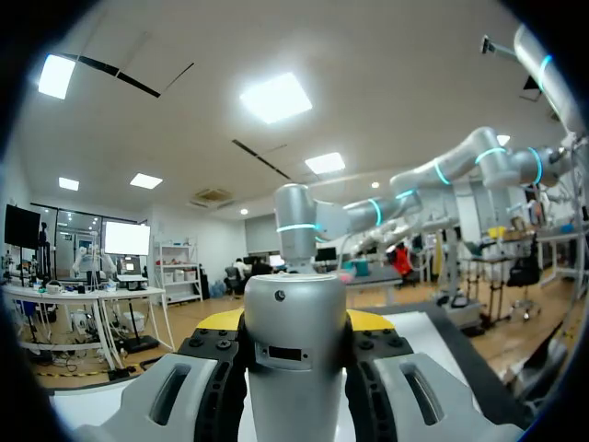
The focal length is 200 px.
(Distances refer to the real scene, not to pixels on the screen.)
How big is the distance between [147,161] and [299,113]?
97.82 inches

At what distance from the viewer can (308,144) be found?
2759mm

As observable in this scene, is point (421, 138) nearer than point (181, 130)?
No

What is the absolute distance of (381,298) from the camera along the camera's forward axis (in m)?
3.05

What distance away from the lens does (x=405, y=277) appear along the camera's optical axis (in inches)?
166.93

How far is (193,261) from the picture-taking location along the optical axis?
4.72 m

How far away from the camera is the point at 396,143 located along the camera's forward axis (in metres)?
2.72

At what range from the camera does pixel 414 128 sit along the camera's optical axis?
2278mm

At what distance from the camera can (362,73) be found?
142.7 centimetres

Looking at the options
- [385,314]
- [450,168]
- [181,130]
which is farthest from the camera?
[181,130]

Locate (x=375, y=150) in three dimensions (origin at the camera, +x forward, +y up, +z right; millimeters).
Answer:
(2980, 1319, 1303)

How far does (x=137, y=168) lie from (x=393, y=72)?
3956mm

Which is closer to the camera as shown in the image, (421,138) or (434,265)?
(421,138)

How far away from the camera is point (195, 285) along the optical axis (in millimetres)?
4514

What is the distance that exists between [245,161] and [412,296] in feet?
12.41

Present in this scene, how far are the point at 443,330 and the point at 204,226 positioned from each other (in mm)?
5697

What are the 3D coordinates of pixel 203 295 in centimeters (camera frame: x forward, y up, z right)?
(462.4, -183.3, -257.7)
